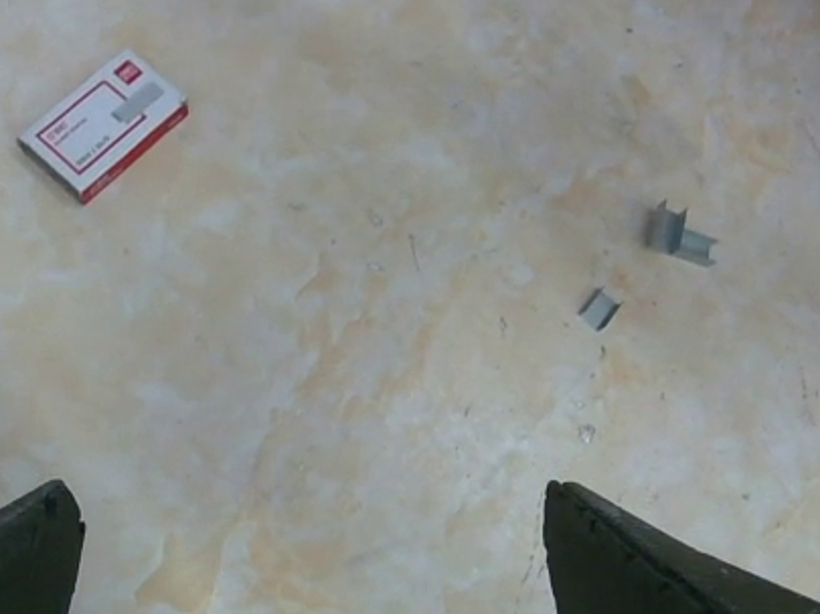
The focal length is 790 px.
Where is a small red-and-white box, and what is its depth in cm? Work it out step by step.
Location: (92, 136)
Endpoints: (75, 90), (137, 159)
Apparent size = √((137 - 75)² + (159 - 90)²) = 93 px
Actual size ≈ 4.1 cm
Distance from the camera = focal length · actual size / apparent size = 790 · 4.1 / 93 = 34.8 cm
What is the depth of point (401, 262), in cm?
37.9
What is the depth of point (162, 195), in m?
0.362
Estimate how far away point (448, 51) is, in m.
0.410
